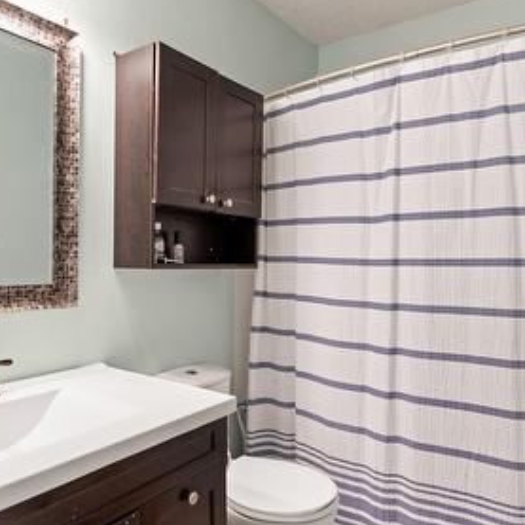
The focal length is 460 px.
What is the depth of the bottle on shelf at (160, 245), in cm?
174.8
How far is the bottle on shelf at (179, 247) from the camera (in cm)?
183.1
